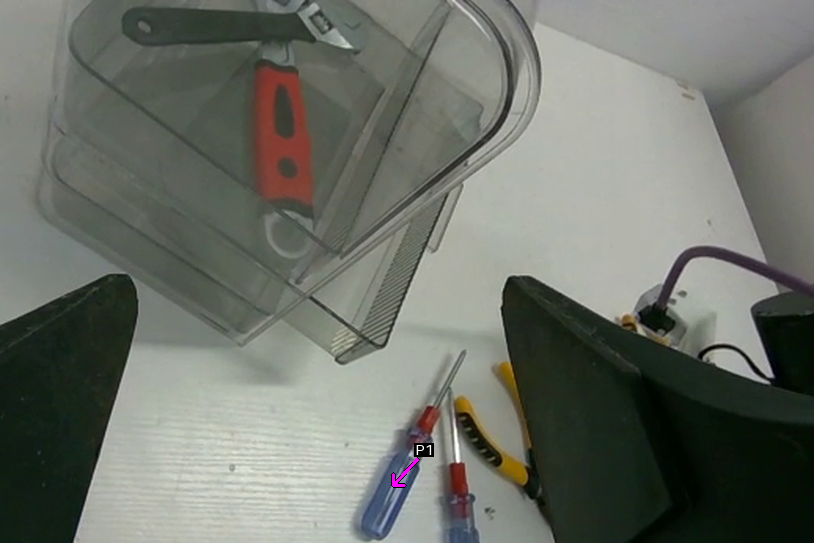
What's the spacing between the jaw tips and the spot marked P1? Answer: 323 mm away.
